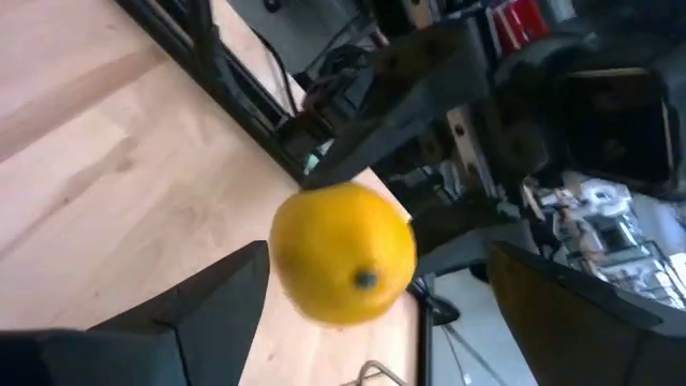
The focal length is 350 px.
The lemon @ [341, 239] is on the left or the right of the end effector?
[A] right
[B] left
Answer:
[B] left
